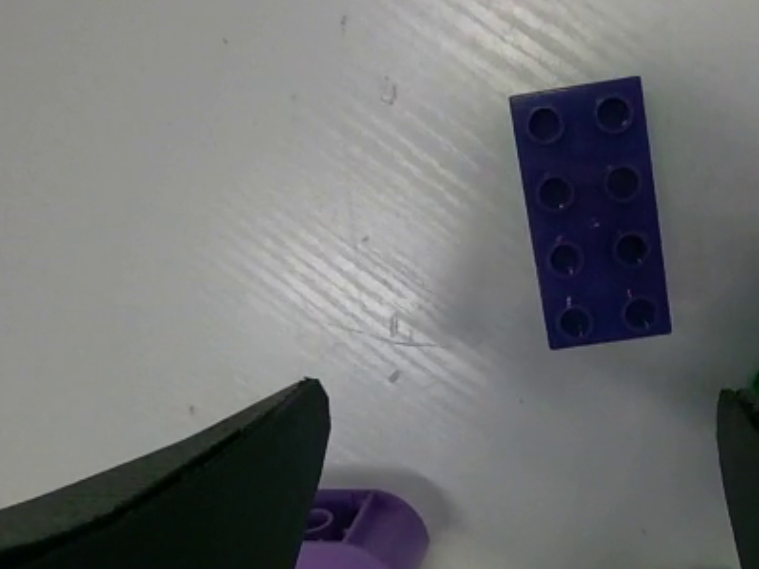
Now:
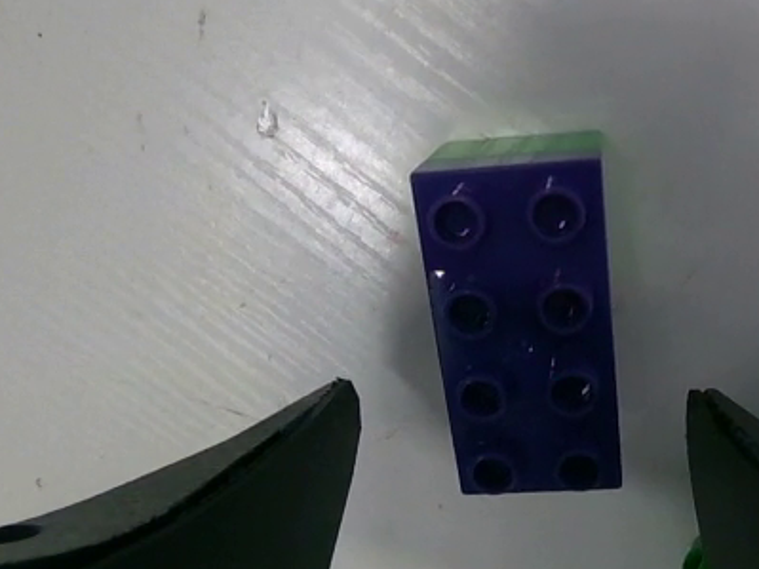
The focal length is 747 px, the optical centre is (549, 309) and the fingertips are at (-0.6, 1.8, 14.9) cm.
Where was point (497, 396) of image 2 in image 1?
[577, 257]
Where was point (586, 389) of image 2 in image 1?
[642, 245]
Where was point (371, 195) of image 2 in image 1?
[469, 141]
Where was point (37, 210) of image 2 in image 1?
[210, 177]
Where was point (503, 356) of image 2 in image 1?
[579, 228]
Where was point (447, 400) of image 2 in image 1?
[538, 269]
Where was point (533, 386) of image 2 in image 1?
[602, 248]
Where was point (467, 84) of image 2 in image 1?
[536, 53]
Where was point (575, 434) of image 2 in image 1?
[636, 283]
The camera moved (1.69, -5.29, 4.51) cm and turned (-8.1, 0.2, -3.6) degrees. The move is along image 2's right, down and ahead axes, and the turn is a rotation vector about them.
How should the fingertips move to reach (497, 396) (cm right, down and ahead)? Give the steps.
Same point in image 1: (577, 257)
Lens distortion: small
Corrected for the turn = (577, 257) rotated by (8.1, -0.2, 3.6) degrees = (582, 151)
Disparity in y = 151 - 396 = -245 px
Pixels from centre = 151 - 309 = -158 px
Depth = (focal length * move down - pixels from centre * move ahead) / disparity = (747 * (-5.29) - (-158) * 4.51) / (-245) = (-3951.63 - (-712.58)) / (-245) = -3239.05 / (-245) = 13.2 cm
Right of the camera = (x - centre x) * depth / focal length = (497 - 549) * 13.2 / 747 = -0.9 cm
Down from the camera = (y - centre y) * depth / focal length = (396 - 309) * 13.2 / 747 = 1.5 cm
Offset = (right, down, depth) - fingertips = (-0.9, 1.5, 13.2) - (-0.6, 1.8, 14.9) = (-0.3, -0.3, -1.7) cm
Is that point where the fingertips would close? maybe
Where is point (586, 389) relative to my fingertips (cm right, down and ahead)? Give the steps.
Same point in image 1: (642, 245)
Lens distortion: small
Corrected for the turn = (642, 245) rotated by (8.1, -0.2, 3.6) degrees = (649, 143)
Disparity in y = 143 - 389 = -246 px
Pixels from centre = 143 - 309 = -166 px
Depth = (focal length * move down - pixels from centre * move ahead) / disparity = (747 * (-5.29) - (-166) * 4.51) / (-246) = (-3951.63 - (-748.66)) / (-246) = -3202.97 / (-246) = 13.0 cm
Right of the camera = (x - centre x) * depth / focal length = (586 - 549) * 13.0 / 747 = 0.6 cm
Down from the camera = (y - centre y) * depth / focal length = (389 - 309) * 13.0 / 747 = 1.4 cm
Offset = (right, down, depth) - fingertips = (0.6, 1.4, 13.0) - (-0.6, 1.8, 14.9) = (1.2, -0.4, -1.9) cm
Is that point where the fingertips would close? maybe
